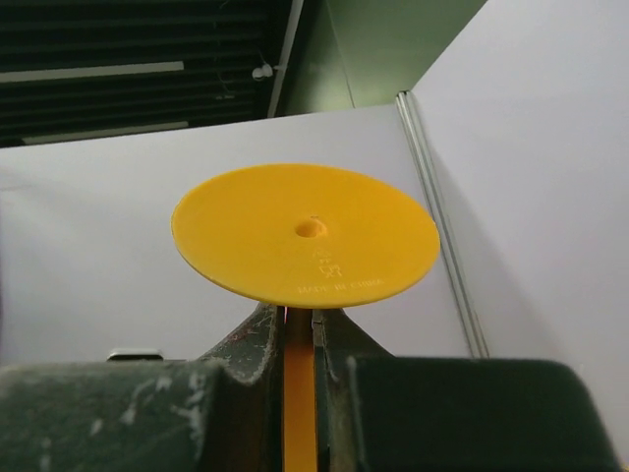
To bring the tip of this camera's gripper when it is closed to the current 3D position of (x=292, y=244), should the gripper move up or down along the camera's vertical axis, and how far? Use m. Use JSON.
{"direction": "up", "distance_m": 0.019}

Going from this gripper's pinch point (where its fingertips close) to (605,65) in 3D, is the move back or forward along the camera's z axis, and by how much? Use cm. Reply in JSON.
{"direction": "forward", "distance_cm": 38.4}

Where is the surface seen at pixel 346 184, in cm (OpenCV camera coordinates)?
(1.0, -1.8, 12.5)

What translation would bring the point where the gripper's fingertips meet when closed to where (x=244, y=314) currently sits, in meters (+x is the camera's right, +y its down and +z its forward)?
(-0.150, 0.144, 0.696)

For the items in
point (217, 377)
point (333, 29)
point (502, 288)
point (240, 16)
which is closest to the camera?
point (217, 377)

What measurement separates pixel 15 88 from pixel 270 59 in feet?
4.84

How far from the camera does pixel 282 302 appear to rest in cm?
8.9

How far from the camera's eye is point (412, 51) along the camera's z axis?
129.6cm

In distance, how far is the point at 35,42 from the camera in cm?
195.3

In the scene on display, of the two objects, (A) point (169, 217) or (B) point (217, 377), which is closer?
(B) point (217, 377)

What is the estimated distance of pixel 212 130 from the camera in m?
0.91

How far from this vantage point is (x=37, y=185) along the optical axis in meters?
0.82

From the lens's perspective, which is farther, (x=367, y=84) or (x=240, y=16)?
(x=240, y=16)

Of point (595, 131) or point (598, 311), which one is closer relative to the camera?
point (595, 131)

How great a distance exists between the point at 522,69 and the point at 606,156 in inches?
8.40

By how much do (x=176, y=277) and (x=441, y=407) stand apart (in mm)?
862

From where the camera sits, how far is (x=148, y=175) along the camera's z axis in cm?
86.6

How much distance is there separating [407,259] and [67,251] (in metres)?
0.89

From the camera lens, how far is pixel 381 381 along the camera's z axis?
0.109ft

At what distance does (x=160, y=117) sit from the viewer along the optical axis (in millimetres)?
2731

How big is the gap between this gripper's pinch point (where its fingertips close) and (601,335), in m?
0.69

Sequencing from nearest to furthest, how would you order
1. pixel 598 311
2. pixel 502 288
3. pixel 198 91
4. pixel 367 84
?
pixel 598 311 < pixel 502 288 < pixel 367 84 < pixel 198 91

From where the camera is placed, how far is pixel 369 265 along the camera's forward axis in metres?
0.10

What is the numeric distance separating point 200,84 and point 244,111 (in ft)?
1.53

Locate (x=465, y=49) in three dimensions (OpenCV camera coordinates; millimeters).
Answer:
(308, -387, 779)

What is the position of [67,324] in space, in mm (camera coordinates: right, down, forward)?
(-504, 175, 777)

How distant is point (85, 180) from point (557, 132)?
927 millimetres
